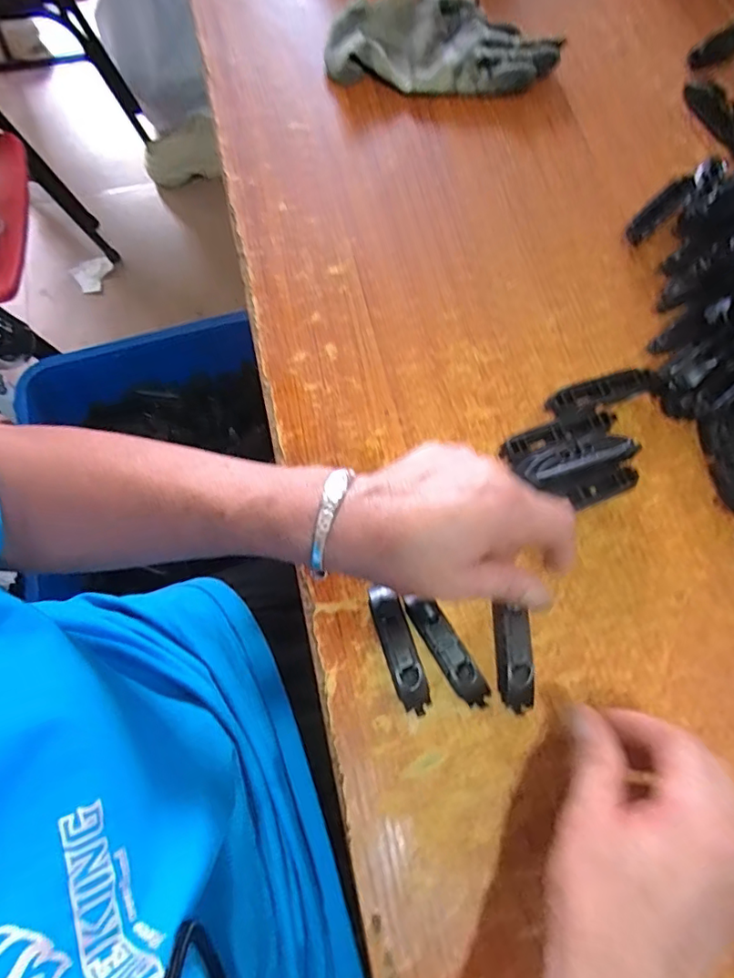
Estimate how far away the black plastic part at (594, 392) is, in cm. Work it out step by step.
Endpoints: (544, 408), (657, 376)
Physical span ≈ 8.2 cm
Span in the image = sqrt((657 - 544)^2 + (408 - 376)^2) = 117 px
Focal length ≈ 540 px
Distance = focal length * physical span / span in the image = 540 * 8.2 / 117 = 37.8 cm
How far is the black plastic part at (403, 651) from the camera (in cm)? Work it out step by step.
Endpoints: (378, 586), (421, 715)
Physical span ≈ 8.1 cm
Span in the image = sqrt((421 - 378)^2 + (715 - 586)^2) = 136 px
Distance = focal length * physical span / span in the image = 540 * 8.1 / 136 = 32.2 cm
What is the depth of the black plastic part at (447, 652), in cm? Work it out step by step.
Endpoints: (415, 598), (483, 707)
Physical span ≈ 7.6 cm
Span in the image = sqrt((483 - 415)^2 + (707 - 598)^2) = 128 px
Distance = focal length * physical span / span in the image = 540 * 7.6 / 128 = 32.1 cm
